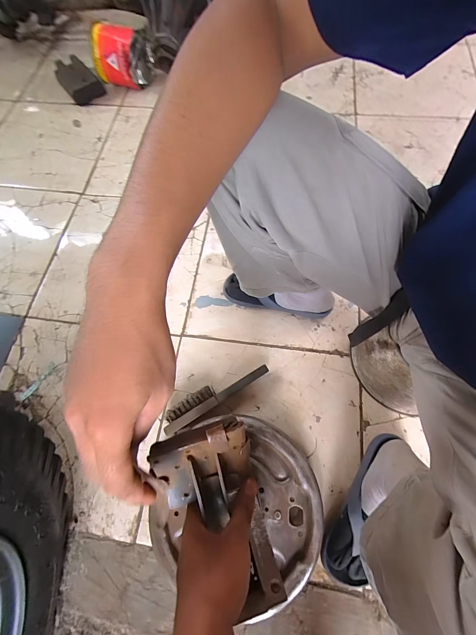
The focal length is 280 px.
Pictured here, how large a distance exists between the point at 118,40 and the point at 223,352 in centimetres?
97.3

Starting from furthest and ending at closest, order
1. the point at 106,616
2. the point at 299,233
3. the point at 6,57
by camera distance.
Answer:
1. the point at 6,57
2. the point at 106,616
3. the point at 299,233

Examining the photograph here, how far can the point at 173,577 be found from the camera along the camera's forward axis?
46.2 centimetres

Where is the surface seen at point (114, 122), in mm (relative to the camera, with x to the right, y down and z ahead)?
(-406, -643, 914)

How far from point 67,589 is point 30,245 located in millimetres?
776

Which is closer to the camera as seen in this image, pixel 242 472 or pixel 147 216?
pixel 147 216

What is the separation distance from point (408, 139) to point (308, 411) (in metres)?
0.896

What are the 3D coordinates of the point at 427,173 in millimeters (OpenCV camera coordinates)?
(556, -423, 815)

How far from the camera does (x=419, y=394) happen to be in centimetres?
35.7

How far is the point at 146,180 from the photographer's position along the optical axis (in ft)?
0.579

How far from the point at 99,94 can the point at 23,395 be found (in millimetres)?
977

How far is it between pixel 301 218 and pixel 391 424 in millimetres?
489

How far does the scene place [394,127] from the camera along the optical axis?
0.890 m

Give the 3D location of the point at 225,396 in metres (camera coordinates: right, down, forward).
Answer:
(-0.026, 0.163, 0.569)

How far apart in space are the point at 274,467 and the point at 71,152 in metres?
1.061

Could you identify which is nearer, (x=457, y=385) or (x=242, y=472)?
(x=242, y=472)

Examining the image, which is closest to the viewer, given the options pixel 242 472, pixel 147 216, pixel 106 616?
pixel 147 216

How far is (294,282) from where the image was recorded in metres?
0.460

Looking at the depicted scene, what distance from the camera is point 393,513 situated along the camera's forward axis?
352 millimetres

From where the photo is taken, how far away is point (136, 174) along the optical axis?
0.590ft

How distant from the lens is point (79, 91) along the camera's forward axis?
0.911m

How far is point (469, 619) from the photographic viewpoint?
7.19 inches
